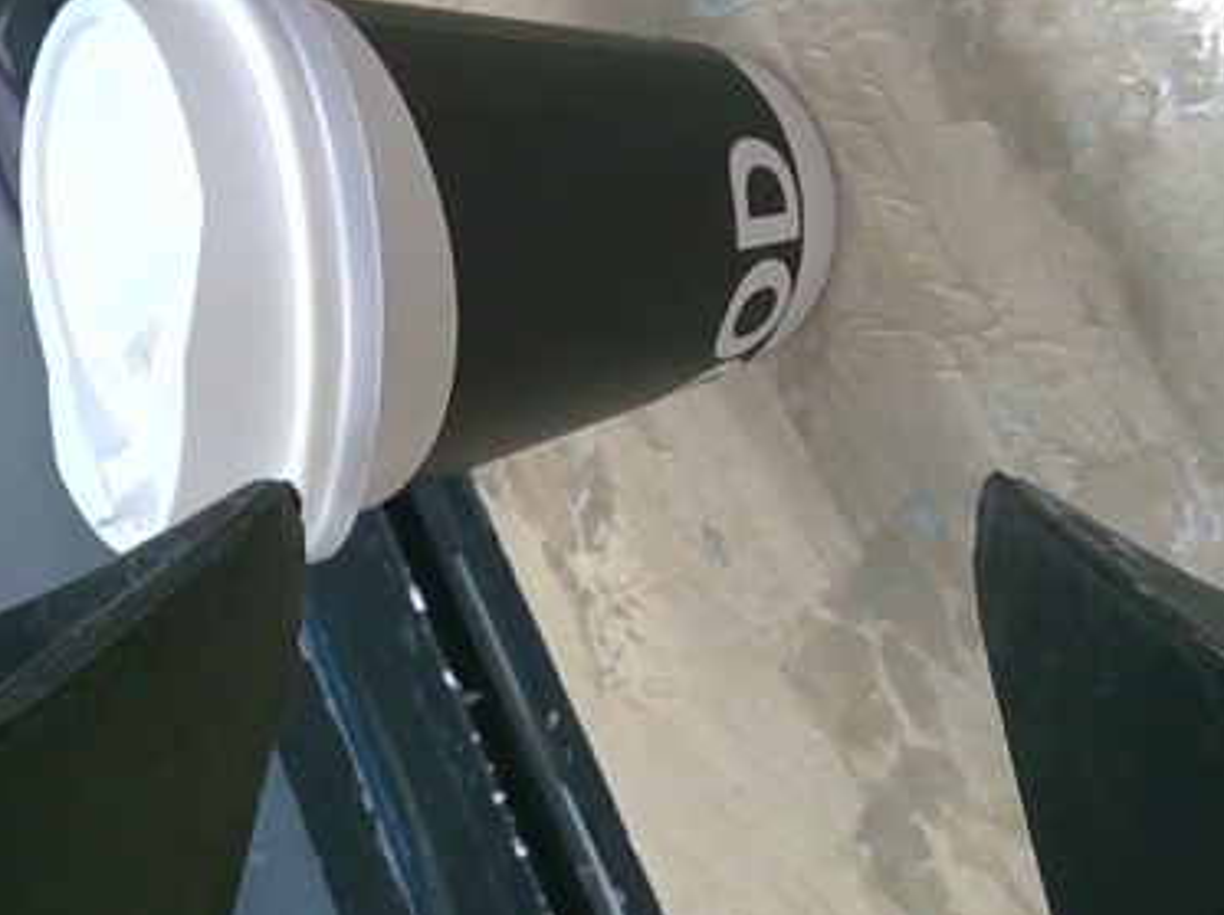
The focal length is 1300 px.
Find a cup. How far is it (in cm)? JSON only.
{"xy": [352, 250], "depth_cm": 15.5}
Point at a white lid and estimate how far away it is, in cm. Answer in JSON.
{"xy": [201, 231], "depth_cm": 15.3}
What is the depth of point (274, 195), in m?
0.155
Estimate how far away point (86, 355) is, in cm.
18.7
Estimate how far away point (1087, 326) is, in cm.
20.3
